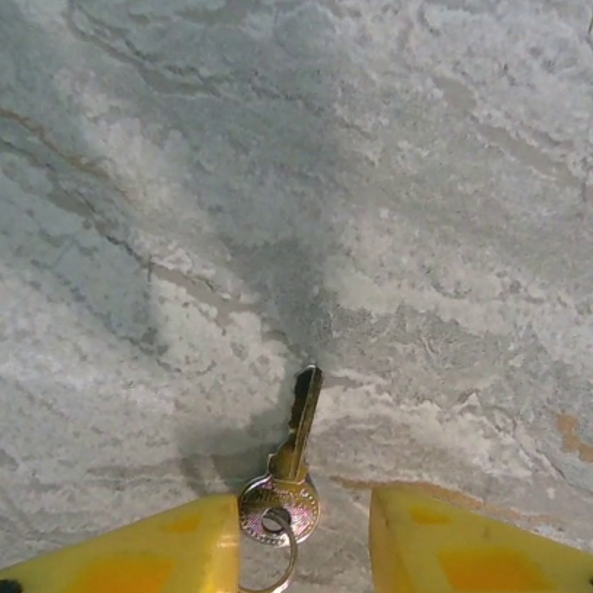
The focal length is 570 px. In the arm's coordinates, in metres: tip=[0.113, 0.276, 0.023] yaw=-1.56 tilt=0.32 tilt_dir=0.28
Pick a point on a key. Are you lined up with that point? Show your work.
Key: pixel (284, 492)
Going straight down, the gripper lands at: (310, 494)
Error right in the picture ≈ -0.004 m
Error up in the picture ≈ 0.001 m
Picture right, in the arm's axes = (cos(yaw), sin(yaw)) = (cos(-1.56), sin(-1.56)) = (0.011, -1.000)
Picture up, in the arm's axes = (-sin(yaw), cos(yaw)) = (1.000, 0.011)
Move = error right × picture right + error up × picture up = -0.004 × (0.011, -1.000) + 0.001 × (1.000, 0.011) = (0.001, 0.004) m
Goal = tip + move = (0.113, 0.276) + (0.001, 0.004) = (0.114, 0.280) m
Length of the move = √(0.001² + 0.004²) = 0.004 m
Lined up (within 0.02 m)? 0.004 < 0.02, so yes
